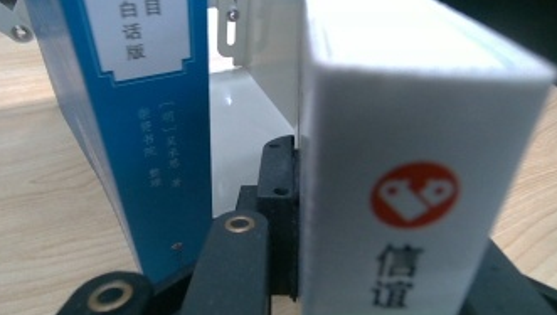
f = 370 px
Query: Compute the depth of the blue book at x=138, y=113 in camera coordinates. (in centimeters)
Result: 8.8
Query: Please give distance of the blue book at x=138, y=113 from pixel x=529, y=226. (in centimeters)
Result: 24.0
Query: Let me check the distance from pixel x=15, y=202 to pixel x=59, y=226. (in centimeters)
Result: 3.0
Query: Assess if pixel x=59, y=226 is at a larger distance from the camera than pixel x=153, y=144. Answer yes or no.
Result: Yes.
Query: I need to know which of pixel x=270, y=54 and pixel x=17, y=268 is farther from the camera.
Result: pixel x=270, y=54
